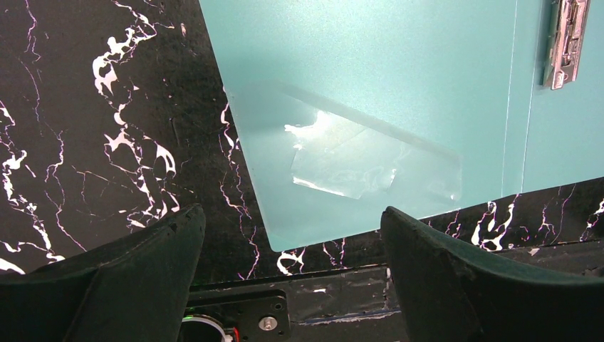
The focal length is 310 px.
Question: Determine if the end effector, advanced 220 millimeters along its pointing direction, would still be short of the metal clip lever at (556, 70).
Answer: No

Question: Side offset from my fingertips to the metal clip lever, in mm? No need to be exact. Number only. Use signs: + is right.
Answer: 217

